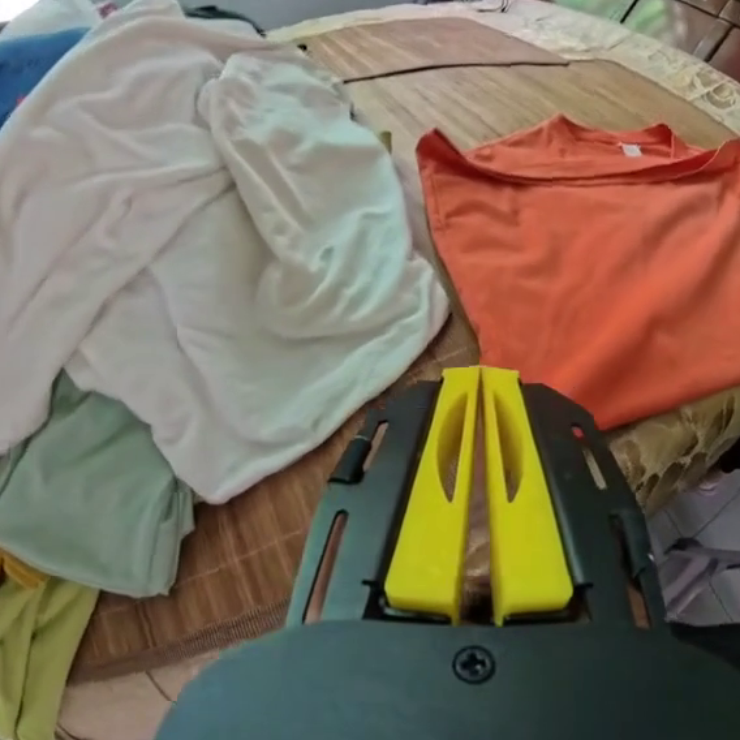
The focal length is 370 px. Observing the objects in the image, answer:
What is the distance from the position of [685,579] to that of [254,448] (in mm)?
736

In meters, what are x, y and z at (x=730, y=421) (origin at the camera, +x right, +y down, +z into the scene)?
(0.310, 0.046, 0.214)

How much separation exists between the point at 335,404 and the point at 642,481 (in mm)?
230

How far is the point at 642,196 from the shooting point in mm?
316

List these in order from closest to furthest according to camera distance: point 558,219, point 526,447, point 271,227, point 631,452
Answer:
point 526,447 → point 631,452 → point 271,227 → point 558,219

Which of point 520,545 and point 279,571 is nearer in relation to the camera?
point 520,545

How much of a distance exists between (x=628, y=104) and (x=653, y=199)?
1.313 ft

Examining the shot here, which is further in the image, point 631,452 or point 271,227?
point 271,227

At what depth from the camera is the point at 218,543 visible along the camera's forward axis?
0.231 meters

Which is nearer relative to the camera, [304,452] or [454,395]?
[454,395]

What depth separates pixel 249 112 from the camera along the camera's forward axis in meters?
0.295

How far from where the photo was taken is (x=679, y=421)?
210 mm

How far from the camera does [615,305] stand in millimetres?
250

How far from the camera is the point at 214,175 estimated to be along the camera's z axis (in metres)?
0.262

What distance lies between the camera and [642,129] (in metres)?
0.394

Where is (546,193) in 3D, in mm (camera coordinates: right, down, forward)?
(177, -192, 333)

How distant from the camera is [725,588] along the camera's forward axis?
46.9cm

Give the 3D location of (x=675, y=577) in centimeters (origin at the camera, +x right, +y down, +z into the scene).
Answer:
(55.5, 41.0, 46.3)

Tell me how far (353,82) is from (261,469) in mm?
685

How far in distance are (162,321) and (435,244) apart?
227mm

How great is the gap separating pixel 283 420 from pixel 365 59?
32.39 inches

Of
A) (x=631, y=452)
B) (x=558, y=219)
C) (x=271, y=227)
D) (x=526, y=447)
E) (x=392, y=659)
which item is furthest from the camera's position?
(x=558, y=219)

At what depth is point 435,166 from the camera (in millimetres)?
360
